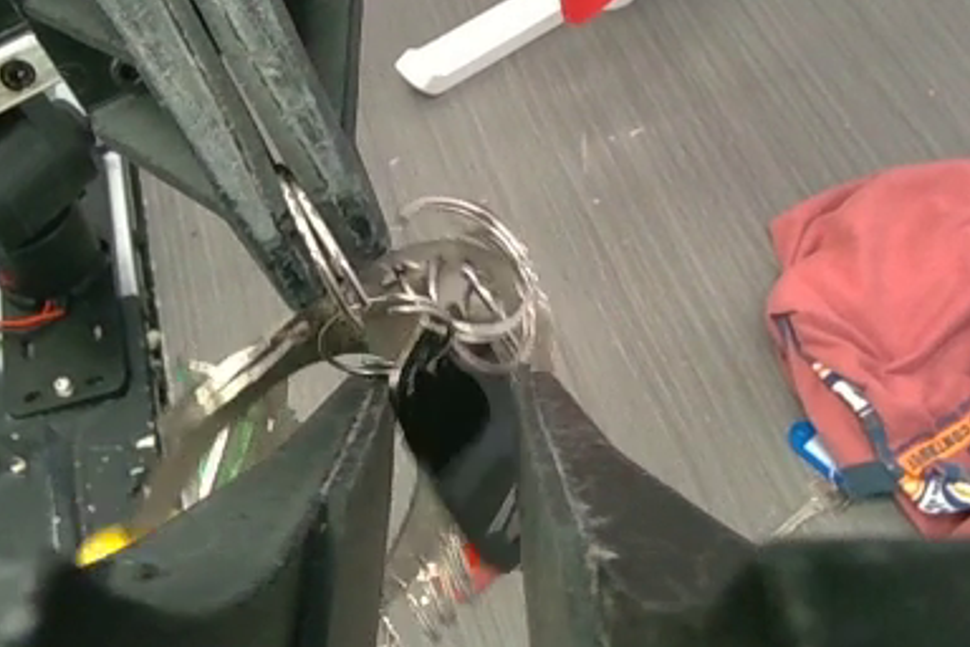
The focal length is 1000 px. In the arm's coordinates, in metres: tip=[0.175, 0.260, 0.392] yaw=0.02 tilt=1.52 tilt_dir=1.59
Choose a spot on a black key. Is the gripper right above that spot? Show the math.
Black key: at (455, 413)
Where the gripper would land: (451, 390)
Offset right in the image ≈ 0.001 m
Offset up in the image ≈ -0.008 m
Image right, in the arm's axes = (cos(yaw), sin(yaw)) = (cos(0.02), sin(0.02)) = (1.000, 0.020)
Image up, in the arm's axes = (-sin(yaw), cos(yaw)) = (-0.020, 1.000)
Move = offset right · image right + offset up · image up = 0.001 · (1.000, 0.020) + (-0.008) · (-0.020, 1.000) = (0.001, -0.008) m
Target = tip + move = (0.175, 0.260) + (0.001, -0.008) = (0.176, 0.252) m
Length of the move = √(0.001² + (-0.008)²) = 0.008 m
Lined up (within 0.02 m)? 0.008 < 0.02, so yes
